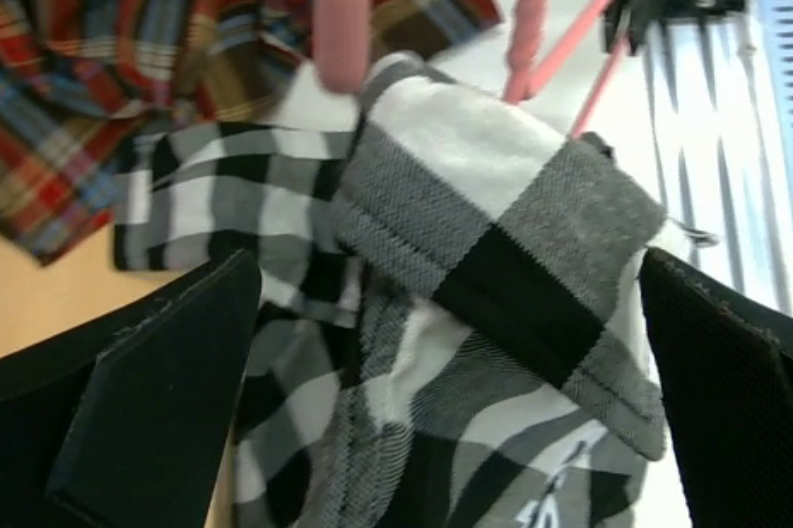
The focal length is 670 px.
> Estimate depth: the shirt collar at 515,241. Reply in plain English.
It's roughly 12.9 cm from the lens.
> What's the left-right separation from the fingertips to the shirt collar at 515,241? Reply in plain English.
I'd say 1.4 cm right.
